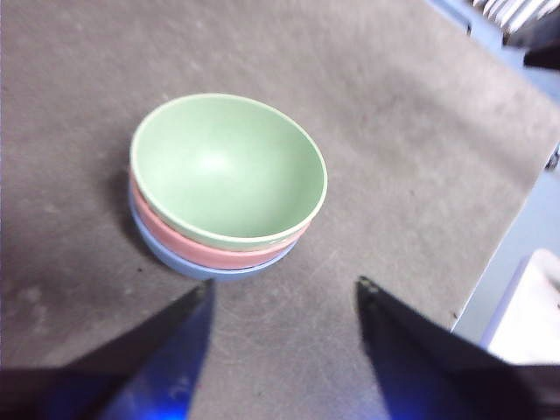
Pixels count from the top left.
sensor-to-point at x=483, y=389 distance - 0.060 m
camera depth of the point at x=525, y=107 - 0.762 m
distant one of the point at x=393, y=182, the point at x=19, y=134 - The point at x=393, y=182
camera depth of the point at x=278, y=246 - 0.292 m
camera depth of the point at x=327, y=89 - 0.590 m
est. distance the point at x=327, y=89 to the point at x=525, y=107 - 0.430 m
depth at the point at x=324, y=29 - 0.680 m
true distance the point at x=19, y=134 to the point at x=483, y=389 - 0.449 m
